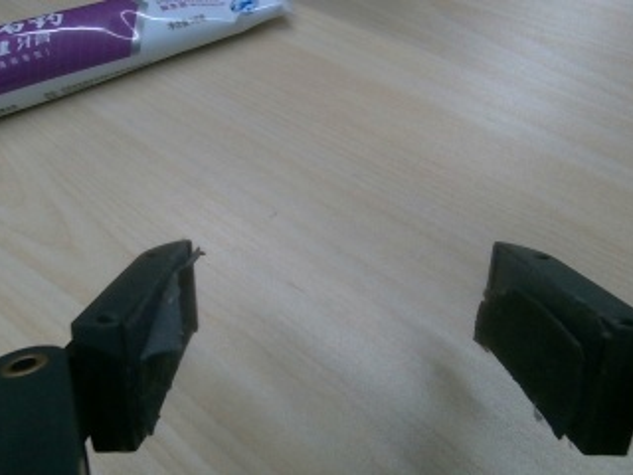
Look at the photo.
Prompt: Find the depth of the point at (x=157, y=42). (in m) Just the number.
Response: 0.178

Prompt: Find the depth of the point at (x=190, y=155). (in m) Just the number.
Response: 0.164

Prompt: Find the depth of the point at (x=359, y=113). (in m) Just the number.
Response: 0.173

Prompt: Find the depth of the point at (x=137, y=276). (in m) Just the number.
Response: 0.076

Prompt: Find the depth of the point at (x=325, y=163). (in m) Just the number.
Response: 0.160

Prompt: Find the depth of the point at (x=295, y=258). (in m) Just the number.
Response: 0.141

